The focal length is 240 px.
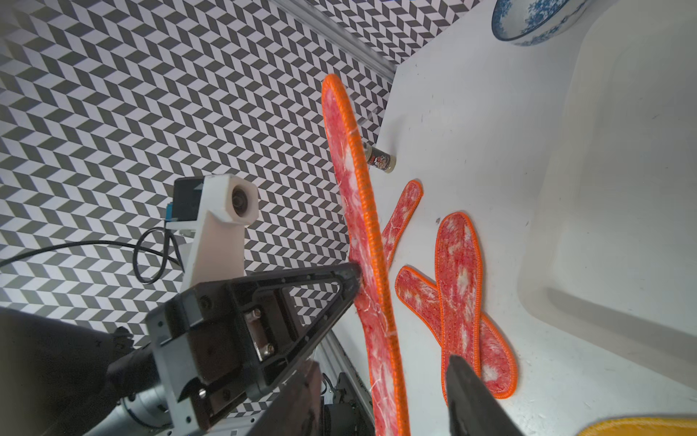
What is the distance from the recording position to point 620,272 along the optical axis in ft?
0.64

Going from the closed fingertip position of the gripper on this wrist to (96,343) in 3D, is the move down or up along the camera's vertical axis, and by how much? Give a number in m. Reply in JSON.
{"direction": "down", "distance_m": 0.020}

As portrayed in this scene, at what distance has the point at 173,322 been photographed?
0.13 metres

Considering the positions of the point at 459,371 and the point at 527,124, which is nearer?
the point at 459,371

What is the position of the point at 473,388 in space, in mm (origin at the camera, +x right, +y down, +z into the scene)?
(31, 43, 70)

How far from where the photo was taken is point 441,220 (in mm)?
385

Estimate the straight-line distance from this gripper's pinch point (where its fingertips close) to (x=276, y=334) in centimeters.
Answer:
8.1

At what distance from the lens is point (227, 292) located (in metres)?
0.15

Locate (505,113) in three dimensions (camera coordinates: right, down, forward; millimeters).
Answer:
(188, -143, 326)

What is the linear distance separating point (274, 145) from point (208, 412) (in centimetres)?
56.1

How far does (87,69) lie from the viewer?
0.43 m

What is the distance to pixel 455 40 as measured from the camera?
0.46 metres

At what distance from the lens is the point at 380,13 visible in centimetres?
53.0

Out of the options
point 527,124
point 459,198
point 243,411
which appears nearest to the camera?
point 527,124

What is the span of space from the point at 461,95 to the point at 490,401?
0.44 meters

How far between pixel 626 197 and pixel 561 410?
180mm

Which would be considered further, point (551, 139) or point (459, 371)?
point (551, 139)

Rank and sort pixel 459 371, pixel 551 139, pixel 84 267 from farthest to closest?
pixel 84 267 > pixel 551 139 > pixel 459 371

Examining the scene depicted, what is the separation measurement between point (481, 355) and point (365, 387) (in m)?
0.28

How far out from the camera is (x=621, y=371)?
0.18 metres

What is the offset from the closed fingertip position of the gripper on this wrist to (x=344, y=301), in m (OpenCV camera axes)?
(-0.013, -0.009, 0.052)

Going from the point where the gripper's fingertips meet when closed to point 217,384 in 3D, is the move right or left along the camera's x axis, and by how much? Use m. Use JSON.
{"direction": "left", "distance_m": 0.081}

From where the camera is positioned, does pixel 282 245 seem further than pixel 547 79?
Yes

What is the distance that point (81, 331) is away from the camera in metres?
0.15

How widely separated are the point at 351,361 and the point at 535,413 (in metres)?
0.38

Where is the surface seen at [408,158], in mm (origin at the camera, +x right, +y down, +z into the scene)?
(90, -132, 499)

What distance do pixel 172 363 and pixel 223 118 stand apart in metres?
0.55
